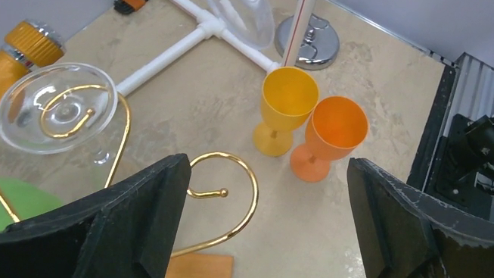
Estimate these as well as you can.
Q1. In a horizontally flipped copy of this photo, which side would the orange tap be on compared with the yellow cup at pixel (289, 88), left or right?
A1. right

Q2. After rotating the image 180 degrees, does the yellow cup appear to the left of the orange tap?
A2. yes

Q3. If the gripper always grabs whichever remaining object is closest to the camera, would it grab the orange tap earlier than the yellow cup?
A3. yes

